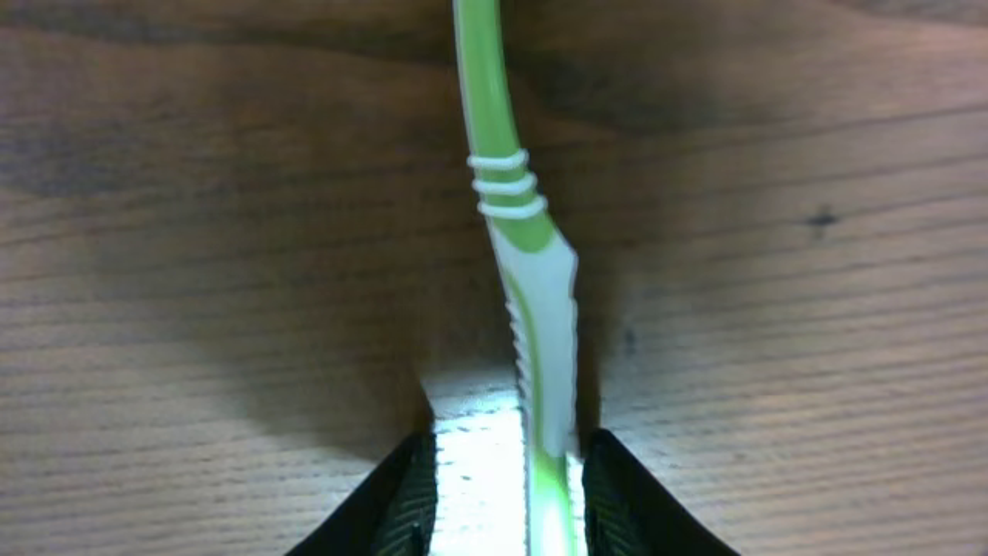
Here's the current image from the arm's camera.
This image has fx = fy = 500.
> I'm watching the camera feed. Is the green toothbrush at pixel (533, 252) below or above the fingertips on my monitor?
above
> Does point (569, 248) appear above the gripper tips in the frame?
yes
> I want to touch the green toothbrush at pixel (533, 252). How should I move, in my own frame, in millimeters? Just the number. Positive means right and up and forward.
(+7, +41, +3)
